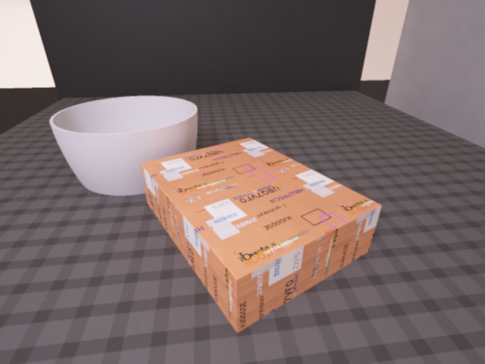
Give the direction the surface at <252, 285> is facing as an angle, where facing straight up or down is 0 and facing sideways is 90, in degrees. 90
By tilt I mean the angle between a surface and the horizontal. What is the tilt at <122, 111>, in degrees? 85
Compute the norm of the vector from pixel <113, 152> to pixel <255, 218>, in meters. 0.168
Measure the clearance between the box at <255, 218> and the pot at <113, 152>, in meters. 0.012
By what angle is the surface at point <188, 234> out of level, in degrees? 90
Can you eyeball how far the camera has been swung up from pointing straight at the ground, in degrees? 61
